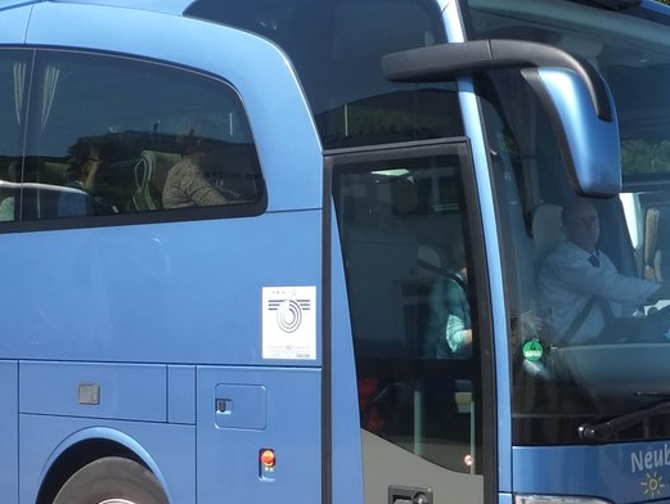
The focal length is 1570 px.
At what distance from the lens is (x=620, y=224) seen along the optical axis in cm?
746

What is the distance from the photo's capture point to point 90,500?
8723 mm

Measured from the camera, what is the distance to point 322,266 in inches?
300

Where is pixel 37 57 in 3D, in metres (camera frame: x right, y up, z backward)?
(-1.77, 1.17, -9.23)

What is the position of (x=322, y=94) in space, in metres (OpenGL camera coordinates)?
(-0.06, 0.78, -7.73)

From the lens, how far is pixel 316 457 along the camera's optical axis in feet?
25.0

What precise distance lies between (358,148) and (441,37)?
67cm

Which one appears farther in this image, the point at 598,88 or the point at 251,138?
the point at 251,138

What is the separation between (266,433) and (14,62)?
3036 millimetres

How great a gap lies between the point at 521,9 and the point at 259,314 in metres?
1.98

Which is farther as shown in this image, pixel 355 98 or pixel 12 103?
pixel 12 103

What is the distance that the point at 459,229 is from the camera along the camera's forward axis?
7.14 meters

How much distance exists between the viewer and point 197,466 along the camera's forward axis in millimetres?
8158

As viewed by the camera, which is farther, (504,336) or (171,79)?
(171,79)

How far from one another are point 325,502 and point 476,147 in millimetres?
1852

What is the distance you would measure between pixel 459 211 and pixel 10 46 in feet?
11.8

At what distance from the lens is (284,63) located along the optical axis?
25.7 feet

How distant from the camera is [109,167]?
28.4ft

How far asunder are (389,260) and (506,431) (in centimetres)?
98

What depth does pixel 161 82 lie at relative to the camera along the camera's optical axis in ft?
27.7

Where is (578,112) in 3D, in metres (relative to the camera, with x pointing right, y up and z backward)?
(0.98, 0.57, -6.45)
